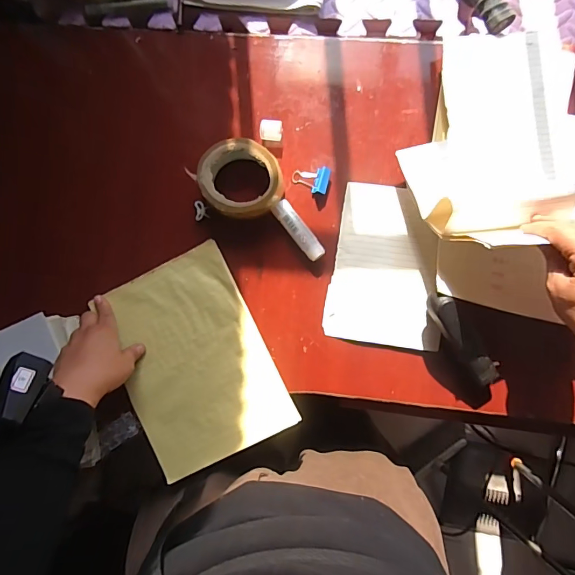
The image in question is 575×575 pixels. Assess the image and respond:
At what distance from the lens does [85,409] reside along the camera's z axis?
388mm

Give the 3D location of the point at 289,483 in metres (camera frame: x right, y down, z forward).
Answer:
(0.003, 0.210, 0.438)

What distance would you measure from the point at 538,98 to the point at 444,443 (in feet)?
3.157

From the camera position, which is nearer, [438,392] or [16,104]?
[438,392]

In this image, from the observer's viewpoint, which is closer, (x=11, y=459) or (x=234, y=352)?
(x=11, y=459)

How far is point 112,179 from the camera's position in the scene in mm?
586

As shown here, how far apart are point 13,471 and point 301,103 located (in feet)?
1.647

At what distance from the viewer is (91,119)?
0.581 m

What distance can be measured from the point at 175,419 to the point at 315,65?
0.494 meters

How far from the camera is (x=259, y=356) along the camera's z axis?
1.717 ft

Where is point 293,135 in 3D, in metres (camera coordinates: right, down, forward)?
(0.008, -0.200, 0.540)

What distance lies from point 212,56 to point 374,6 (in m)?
0.225

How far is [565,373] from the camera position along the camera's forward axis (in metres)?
0.495

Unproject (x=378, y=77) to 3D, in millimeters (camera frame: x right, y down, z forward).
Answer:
(118, -274, 535)

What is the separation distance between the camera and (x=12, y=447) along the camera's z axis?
324 millimetres

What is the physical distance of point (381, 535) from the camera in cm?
35.6

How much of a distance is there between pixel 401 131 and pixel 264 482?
0.453 metres

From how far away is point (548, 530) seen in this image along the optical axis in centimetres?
115.6

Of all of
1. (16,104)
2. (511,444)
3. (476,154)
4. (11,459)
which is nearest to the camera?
(11,459)

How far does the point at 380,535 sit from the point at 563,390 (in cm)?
30.0

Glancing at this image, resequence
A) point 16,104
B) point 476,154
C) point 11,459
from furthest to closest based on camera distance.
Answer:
1. point 16,104
2. point 476,154
3. point 11,459

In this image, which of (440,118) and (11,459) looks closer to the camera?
(11,459)

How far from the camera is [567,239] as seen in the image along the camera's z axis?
37.2cm
